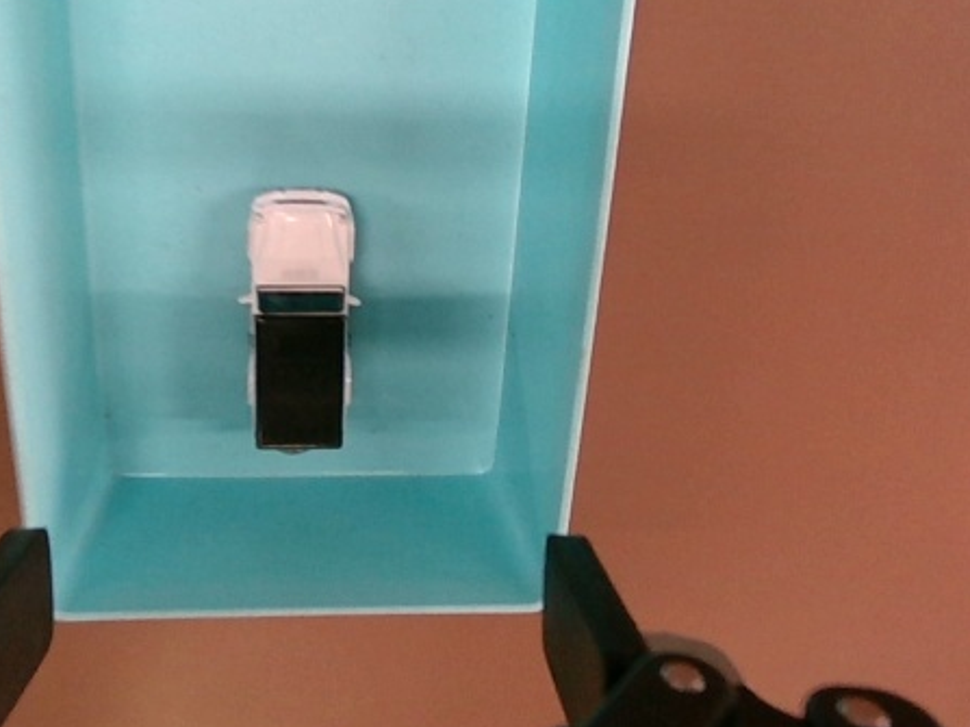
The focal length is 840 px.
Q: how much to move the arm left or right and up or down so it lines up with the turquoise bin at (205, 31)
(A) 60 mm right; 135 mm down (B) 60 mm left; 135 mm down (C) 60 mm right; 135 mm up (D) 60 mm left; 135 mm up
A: D
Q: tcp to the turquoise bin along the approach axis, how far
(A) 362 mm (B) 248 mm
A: B
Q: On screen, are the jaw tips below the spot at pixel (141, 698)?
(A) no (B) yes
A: A
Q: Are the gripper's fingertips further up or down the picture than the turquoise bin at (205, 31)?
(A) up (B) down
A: B
